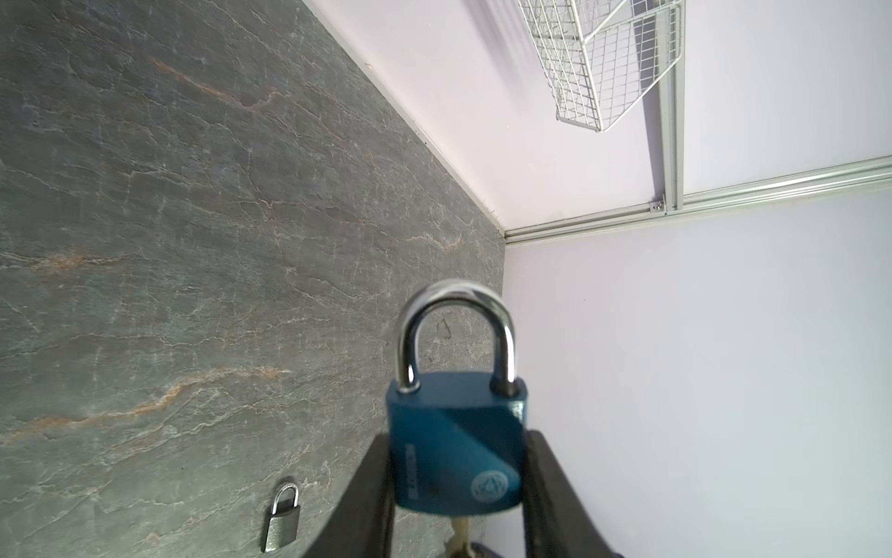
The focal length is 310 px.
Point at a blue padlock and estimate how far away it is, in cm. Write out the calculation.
Position in the image: (460, 417)
Edges: (456, 280), (456, 515)
Apparent size = 515 - 280 = 235 px
Actual size ≈ 5.7 cm
Depth = focal length * actual size / apparent size = 310 * 5.7 / 235 = 7.5 cm
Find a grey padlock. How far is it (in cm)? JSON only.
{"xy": [283, 520], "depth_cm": 30.7}
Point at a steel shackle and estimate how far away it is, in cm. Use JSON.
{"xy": [450, 291], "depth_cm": 7.7}
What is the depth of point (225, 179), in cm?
30.3
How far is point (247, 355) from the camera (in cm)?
30.4
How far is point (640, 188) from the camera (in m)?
0.683
